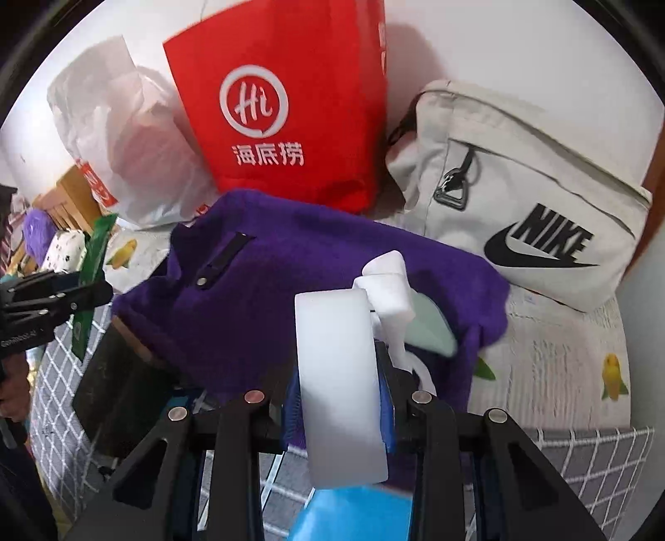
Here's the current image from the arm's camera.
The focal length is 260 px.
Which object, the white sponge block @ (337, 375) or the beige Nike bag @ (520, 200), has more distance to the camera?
When the white sponge block @ (337, 375) and the beige Nike bag @ (520, 200) are compared by camera distance, the farther is the beige Nike bag.
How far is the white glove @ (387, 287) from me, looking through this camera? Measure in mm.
The camera is separated from the white glove @ (387, 287) by 163 mm.
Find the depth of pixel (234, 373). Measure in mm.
The depth of pixel (234, 373) is 204 mm.
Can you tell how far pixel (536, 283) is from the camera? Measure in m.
Along the camera's viewing axis, pixel (536, 283) is 0.212 m out.
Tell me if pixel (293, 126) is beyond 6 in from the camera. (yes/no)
yes
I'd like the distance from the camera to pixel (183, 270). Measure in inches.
From where the picture was taken, pixel (183, 270) is about 10.3 in away.
